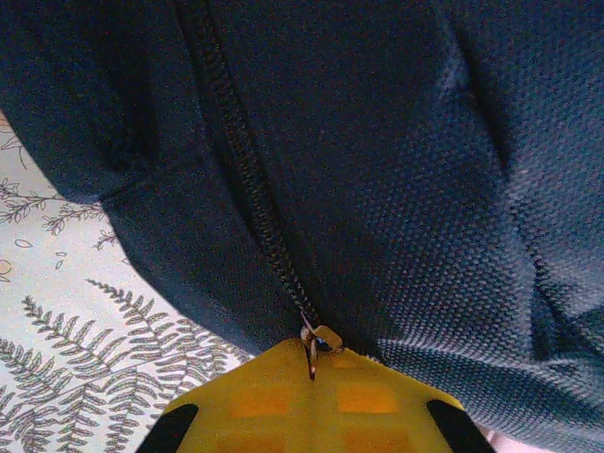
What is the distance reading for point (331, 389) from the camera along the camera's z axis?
0.068 meters

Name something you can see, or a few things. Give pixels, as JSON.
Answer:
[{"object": "closed dark zipper", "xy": [241, 160]}]

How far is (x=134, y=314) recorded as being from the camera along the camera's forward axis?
195 millimetres

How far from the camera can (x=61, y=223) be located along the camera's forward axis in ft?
0.633

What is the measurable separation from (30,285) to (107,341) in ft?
0.154

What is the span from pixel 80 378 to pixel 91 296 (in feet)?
0.134

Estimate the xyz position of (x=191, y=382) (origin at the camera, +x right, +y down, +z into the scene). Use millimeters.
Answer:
(-62, 84, 198)

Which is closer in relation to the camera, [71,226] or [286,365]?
[286,365]

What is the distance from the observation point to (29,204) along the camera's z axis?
19.0 centimetres

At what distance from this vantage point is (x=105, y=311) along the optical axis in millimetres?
192

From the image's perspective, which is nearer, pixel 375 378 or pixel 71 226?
pixel 375 378

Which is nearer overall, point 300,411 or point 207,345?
point 300,411

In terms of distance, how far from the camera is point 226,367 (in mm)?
204

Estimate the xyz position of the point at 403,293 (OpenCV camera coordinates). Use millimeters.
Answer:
(21, 14, 77)

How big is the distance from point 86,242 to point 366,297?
172 millimetres

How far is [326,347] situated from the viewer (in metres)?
0.086

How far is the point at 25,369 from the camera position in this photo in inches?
6.99

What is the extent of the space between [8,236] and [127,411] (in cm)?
10.8
